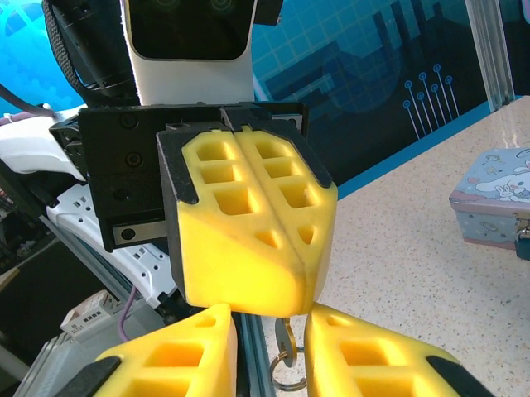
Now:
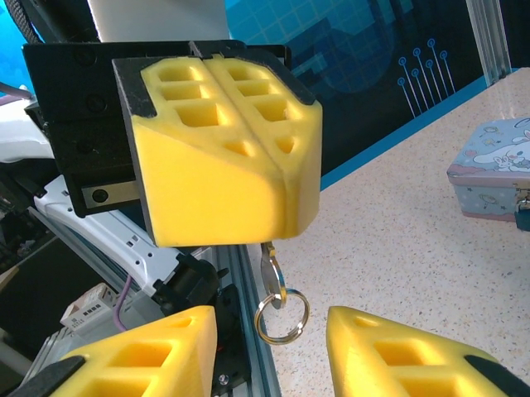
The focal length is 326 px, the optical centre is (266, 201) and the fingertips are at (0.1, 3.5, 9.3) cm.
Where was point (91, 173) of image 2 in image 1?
[122, 216]
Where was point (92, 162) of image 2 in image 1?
[124, 207]
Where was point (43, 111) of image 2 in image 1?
[88, 164]
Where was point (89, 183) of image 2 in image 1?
[120, 223]
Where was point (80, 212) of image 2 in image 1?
[109, 247]
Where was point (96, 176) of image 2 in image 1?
[126, 218]
